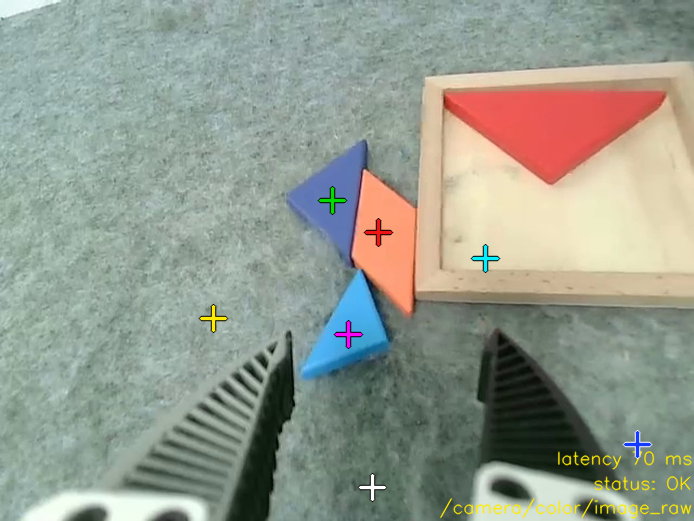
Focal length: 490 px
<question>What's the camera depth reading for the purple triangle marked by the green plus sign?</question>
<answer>216 millimeters</answer>
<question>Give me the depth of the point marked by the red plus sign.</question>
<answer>204 millimeters</answer>
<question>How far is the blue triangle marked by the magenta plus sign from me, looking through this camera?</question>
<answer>179 millimeters</answer>
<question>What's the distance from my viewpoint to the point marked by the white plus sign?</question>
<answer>163 millimeters</answer>
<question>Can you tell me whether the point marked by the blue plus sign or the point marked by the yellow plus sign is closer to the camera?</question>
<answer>the point marked by the blue plus sign</answer>
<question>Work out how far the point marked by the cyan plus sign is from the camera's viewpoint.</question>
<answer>195 millimeters</answer>
